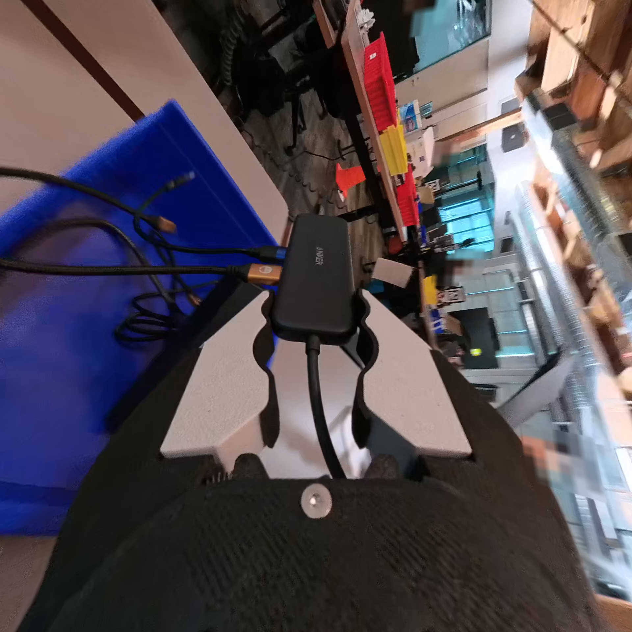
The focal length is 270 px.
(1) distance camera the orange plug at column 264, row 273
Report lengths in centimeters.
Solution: 14.7 centimeters
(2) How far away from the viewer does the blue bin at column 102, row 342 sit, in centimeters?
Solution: 23.8 centimeters
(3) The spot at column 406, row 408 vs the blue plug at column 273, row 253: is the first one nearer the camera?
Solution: yes
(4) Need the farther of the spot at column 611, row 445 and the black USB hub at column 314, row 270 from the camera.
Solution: the spot at column 611, row 445
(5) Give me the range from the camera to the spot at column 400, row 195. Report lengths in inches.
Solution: 72.8 inches
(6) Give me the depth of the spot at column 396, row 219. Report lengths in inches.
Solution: 72.5 inches
